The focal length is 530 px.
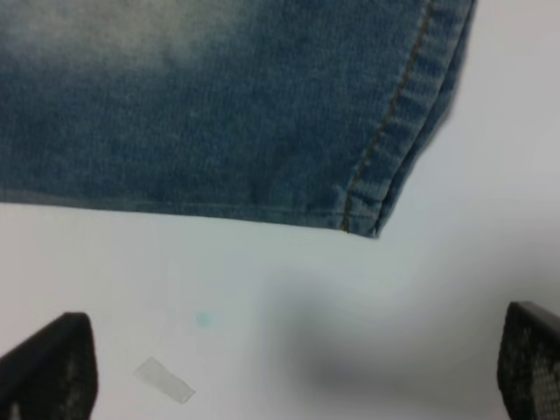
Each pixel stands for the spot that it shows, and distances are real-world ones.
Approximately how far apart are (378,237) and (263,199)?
0.196 feet

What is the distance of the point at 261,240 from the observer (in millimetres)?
247

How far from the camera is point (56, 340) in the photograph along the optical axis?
0.348 ft

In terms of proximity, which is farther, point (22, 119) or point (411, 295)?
point (411, 295)

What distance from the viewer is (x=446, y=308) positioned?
267 mm

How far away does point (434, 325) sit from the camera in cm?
26.8

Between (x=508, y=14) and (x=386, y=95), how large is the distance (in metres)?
0.07

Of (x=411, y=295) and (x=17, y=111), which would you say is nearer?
(x=17, y=111)

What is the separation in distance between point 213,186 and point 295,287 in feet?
0.21

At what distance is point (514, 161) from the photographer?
0.827 ft

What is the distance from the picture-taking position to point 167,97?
0.22 m

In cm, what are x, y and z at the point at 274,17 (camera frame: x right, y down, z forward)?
(-0.2, -8.1, 21.7)

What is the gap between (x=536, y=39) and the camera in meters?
0.24

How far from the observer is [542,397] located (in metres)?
0.11

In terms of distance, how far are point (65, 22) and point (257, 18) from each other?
0.256 ft

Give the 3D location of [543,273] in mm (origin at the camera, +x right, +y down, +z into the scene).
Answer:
(134, 30, 268)
